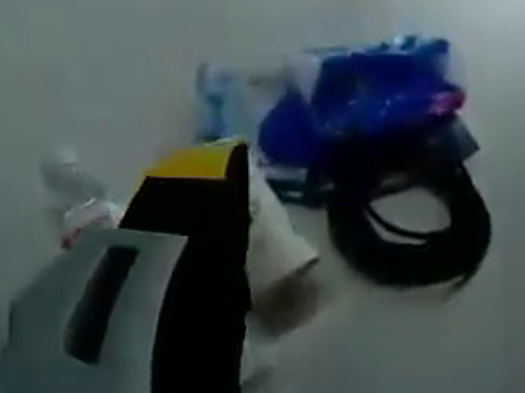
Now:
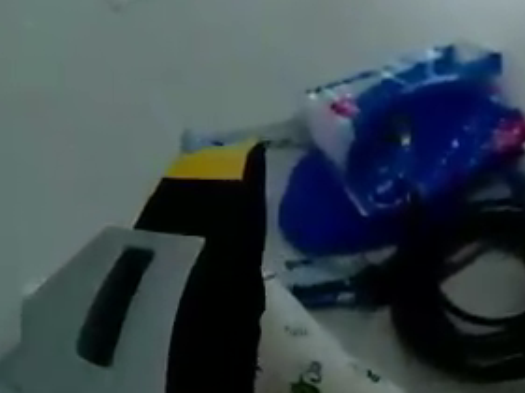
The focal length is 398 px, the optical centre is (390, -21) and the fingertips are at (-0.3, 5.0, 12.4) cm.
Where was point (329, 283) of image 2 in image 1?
[286, 182]
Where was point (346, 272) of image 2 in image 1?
[299, 176]
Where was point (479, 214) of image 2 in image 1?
[410, 152]
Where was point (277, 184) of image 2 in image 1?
[260, 113]
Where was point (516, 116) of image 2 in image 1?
[452, 89]
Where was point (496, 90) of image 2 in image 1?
[439, 68]
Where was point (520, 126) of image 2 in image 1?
[453, 96]
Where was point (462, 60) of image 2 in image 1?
[418, 43]
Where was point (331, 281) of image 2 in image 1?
[288, 181]
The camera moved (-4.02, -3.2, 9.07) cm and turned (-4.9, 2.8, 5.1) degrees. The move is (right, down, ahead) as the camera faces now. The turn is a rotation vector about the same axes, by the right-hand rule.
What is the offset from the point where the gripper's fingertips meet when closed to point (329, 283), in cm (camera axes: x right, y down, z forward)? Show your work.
In image 1: (286, 182)
Lens distortion: too large to triangulate
Depth by eye ≈ 16.0 cm
Right of the camera ≈ -3.1 cm
Down from the camera ≈ 15.6 cm
From the fingertips = (right, down, depth) - fingertips = (-3.1, 15.6, 16.0) - (-0.3, 5.0, 12.4) = (-2.8, 10.6, 3.6) cm
Would the fingertips close on that exact spot? no
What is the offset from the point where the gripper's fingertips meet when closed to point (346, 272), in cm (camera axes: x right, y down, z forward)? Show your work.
In image 1: (299, 176)
Lens distortion: too large to triangulate
Depth by eye ≈ 16.8 cm
Right of the camera ≈ -2.3 cm
Down from the camera ≈ 15.4 cm
From the fingertips = (right, down, depth) - fingertips = (-2.3, 15.4, 16.8) - (-0.3, 5.0, 12.4) = (-2.0, 10.4, 4.4) cm
Would the fingertips close on that exact spot? no
